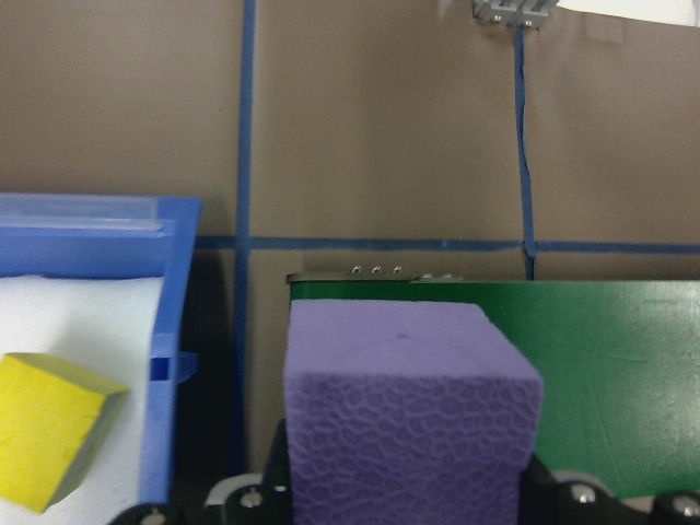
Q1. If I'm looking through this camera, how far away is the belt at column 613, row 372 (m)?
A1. around 0.369 m

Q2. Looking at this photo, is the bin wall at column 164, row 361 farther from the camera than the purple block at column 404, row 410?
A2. yep

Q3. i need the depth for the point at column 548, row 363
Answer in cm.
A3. around 35.9 cm

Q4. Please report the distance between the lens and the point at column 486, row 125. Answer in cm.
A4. around 44.9 cm

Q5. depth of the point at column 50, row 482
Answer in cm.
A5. around 25.9 cm

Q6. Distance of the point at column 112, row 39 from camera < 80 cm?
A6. yep

